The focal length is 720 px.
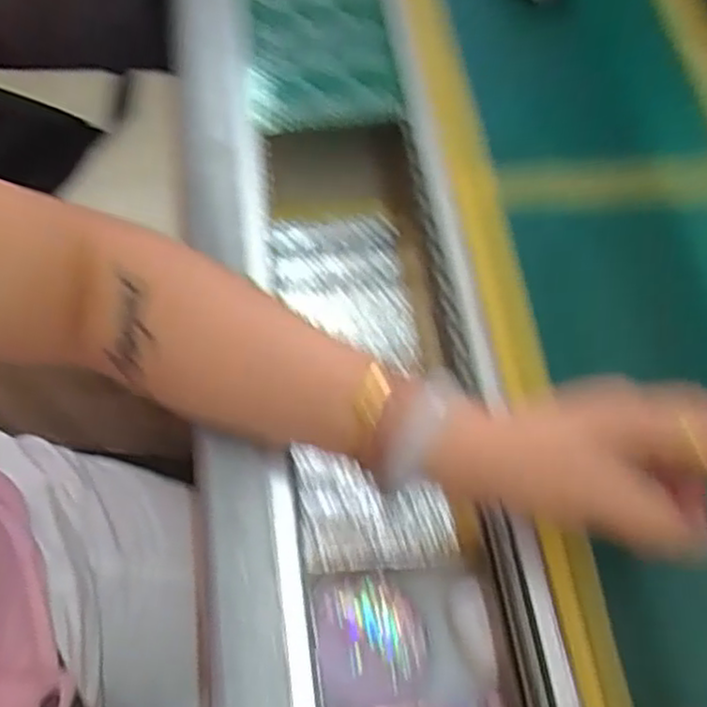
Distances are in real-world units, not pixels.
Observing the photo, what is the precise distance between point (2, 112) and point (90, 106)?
116 mm

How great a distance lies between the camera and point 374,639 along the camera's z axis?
0.414 metres

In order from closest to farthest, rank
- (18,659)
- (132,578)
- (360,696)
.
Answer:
(18,659) < (360,696) < (132,578)

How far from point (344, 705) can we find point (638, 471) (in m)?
0.210

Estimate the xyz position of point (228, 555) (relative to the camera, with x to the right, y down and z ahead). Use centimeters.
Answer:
(-6.6, 10.4, 36.5)

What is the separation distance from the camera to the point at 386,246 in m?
0.567

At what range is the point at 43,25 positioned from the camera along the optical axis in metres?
0.856

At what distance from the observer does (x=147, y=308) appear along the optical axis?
13.50 inches

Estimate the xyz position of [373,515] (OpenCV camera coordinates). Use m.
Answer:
(0.010, 0.105, 0.476)

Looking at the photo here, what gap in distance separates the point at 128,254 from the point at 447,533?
0.271 m

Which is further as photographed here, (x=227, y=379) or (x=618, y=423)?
(x=227, y=379)

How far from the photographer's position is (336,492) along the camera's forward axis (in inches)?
18.81

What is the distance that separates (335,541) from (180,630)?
0.133m

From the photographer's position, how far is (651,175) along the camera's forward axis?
1.548ft

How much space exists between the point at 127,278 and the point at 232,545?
0.479 feet

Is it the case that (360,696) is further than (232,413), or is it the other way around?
(360,696)

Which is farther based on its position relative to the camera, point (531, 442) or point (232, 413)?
point (232, 413)

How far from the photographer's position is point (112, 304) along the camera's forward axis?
0.345m

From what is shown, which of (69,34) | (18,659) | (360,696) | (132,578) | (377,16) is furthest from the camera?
(69,34)

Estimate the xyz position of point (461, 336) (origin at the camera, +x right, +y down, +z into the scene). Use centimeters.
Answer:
(6.0, -1.0, 43.7)

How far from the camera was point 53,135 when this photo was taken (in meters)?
0.725

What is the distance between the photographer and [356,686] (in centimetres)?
40.5

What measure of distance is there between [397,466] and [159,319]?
0.133 metres
